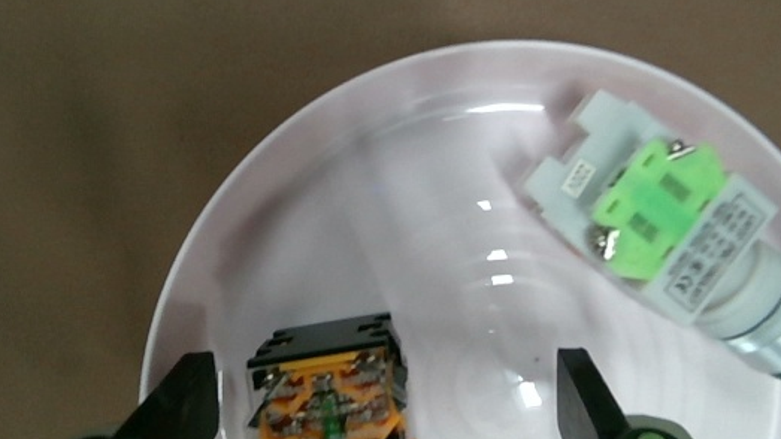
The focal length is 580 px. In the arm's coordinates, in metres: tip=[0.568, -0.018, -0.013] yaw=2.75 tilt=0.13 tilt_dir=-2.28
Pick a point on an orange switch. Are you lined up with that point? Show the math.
Orange switch: pixel (333, 403)
Spot straight below the gripper: (386, 360)
Error right in the image: about -0.012 m
Error up in the image: about 0.002 m
Image right, in the arm's axes = (cos(yaw), sin(yaw)) = (cos(2.75), sin(2.75)) = (-0.924, 0.382)
Image up, in the arm's axes = (-sin(yaw), cos(yaw)) = (-0.382, -0.924)
Move = error right * image right + error up * image up = -0.012 * (-0.924, 0.382) + 0.002 * (-0.382, -0.924) = (0.010, -0.006) m
Goal = tip + move = (0.568, -0.018) + (0.010, -0.006) = (0.578, -0.024) m
Distance to move = sqrt(0.010^2 + (-0.006)^2) = 0.012 m
Lined up (within 0.02 m)? 0.012 < 0.02, so yes
